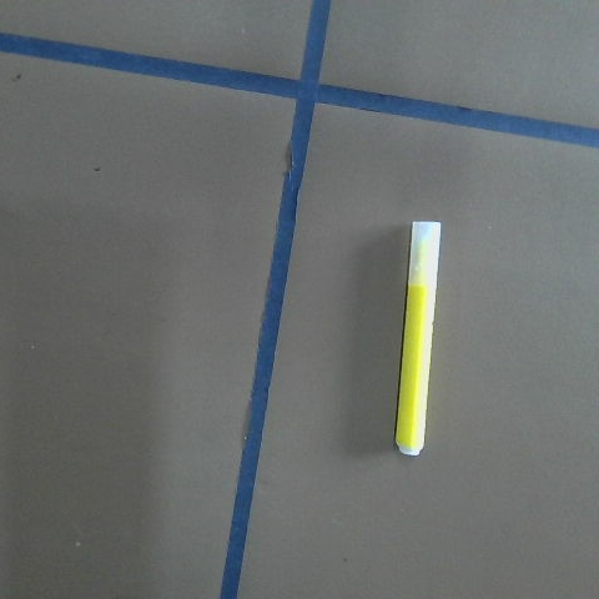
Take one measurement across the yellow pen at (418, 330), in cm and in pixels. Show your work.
Real size ≈ 13.6 cm
Opposite edges: (408, 455), (427, 222)
Size in the image = √((427 − 408)² + (455 − 222)²) = 234 px
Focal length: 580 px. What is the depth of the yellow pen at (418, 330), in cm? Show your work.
Depth = focal length × real size ÷ size in the image = 580 × 13.6 ÷ 234 = 33.7 cm
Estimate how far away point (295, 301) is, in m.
0.343
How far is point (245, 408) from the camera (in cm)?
34.6
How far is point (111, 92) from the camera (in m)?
0.334
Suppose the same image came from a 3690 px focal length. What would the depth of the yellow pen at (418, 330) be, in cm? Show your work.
Depth = focal length × real size ÷ size in the image = 3690 × 13.6 ÷ 234 = 214.5 cm
